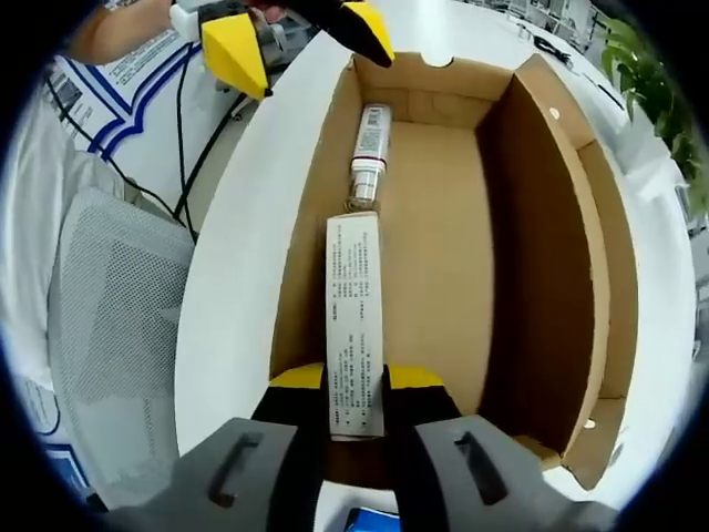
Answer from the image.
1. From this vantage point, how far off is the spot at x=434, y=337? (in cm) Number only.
15.9
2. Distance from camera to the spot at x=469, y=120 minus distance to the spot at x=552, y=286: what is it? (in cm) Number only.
8.8
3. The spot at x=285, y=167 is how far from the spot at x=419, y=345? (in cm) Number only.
21.4
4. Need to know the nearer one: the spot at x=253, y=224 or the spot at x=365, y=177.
spot at x=365, y=177
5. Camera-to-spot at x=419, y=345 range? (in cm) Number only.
15.9
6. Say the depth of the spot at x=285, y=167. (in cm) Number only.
22.8
